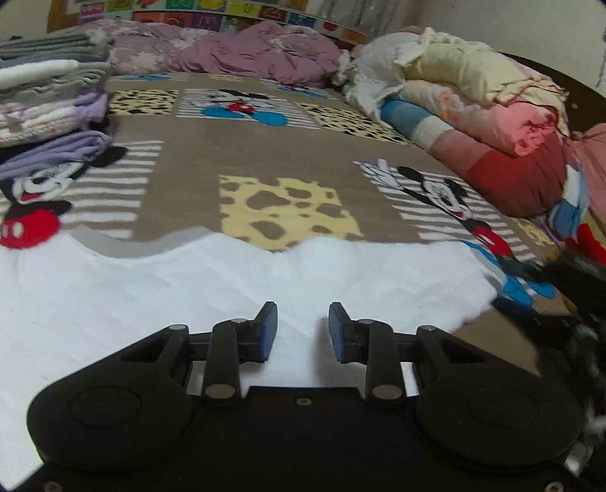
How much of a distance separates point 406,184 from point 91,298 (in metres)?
0.451

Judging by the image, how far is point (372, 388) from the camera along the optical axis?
0.062 meters

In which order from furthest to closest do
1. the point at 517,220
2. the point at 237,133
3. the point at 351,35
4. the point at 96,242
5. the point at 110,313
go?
the point at 351,35 → the point at 517,220 → the point at 237,133 → the point at 96,242 → the point at 110,313

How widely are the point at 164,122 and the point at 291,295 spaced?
41.3 cm

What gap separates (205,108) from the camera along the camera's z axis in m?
0.525

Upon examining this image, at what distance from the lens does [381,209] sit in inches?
13.52

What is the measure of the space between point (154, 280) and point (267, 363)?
84 millimetres

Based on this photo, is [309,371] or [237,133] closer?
[309,371]

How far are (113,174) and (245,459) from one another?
0.320 meters

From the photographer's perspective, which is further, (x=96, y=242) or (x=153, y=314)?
(x=96, y=242)

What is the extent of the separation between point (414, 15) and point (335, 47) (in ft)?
2.507

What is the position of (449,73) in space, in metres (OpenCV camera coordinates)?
(0.392, -0.464, 0.590)

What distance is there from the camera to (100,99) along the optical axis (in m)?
0.269

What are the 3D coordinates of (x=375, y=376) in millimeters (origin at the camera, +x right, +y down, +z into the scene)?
(18, 35, 67)

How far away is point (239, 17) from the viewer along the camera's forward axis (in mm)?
1111

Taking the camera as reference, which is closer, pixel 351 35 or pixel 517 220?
pixel 517 220

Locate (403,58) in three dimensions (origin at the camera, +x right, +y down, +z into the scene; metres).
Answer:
(0.301, -0.566, 0.689)

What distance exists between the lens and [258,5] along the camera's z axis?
3.563 ft

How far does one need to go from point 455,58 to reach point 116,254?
2.721 feet

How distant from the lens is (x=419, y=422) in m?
0.048

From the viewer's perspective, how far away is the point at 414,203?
390mm

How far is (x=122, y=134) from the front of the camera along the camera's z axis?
34.7cm

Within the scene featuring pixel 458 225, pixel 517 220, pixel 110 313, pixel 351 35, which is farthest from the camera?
pixel 351 35
